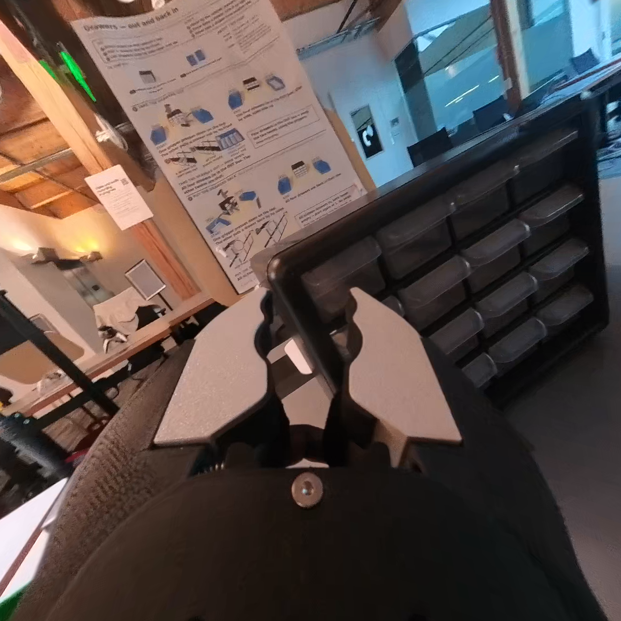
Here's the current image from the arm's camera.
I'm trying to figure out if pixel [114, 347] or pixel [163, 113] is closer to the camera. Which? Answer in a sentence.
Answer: I'd say pixel [163, 113].
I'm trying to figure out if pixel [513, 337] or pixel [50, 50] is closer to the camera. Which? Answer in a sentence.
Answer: I'd say pixel [513, 337].
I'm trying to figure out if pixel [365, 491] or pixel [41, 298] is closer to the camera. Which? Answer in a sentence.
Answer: I'd say pixel [365, 491].
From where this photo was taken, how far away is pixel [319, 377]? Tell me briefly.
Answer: About 19.0 centimeters from the camera.
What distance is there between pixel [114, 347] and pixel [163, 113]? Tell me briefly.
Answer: Roughly 188.8 centimeters in a straight line.
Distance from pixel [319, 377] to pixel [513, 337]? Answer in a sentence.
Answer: The distance is about 17.7 centimeters.
